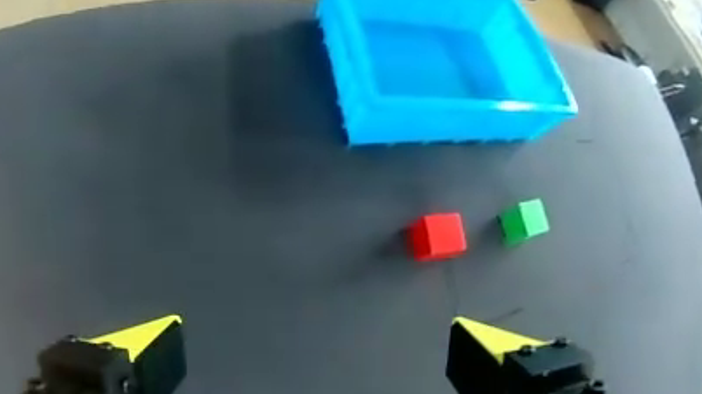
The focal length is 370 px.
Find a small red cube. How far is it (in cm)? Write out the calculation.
Pixel: (435, 237)
Endpoints: (433, 215), (440, 258)
Size in pixels = √((440 - 433)² + (258 - 215)²) = 44 px
Actual size ≈ 3.2 cm
Depth = focal length · actual size / size in pixels = 370 · 3.2 / 44 = 26.9 cm
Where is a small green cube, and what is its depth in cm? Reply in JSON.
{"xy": [526, 220], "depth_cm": 27.4}
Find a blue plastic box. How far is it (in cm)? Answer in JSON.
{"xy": [440, 58], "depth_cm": 35.7}
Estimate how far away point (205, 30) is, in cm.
32.4
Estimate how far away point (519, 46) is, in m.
0.34
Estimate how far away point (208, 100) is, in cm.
29.4
